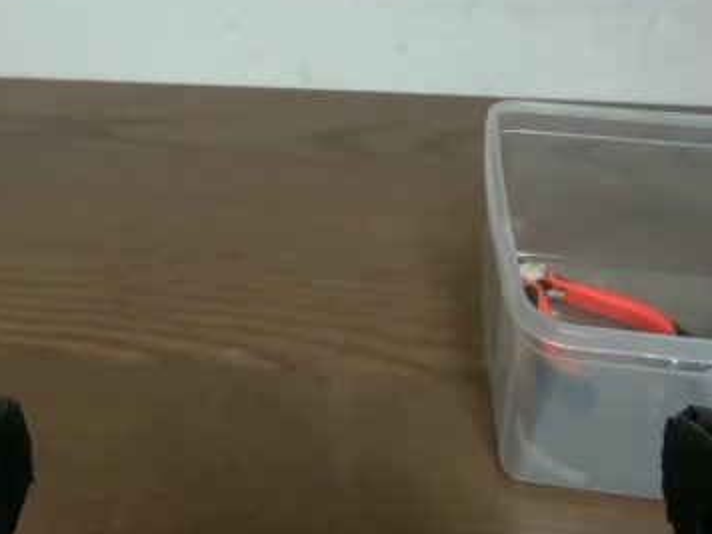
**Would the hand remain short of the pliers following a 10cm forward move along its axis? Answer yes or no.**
yes

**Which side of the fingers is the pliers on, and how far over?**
It's 11.1cm right.

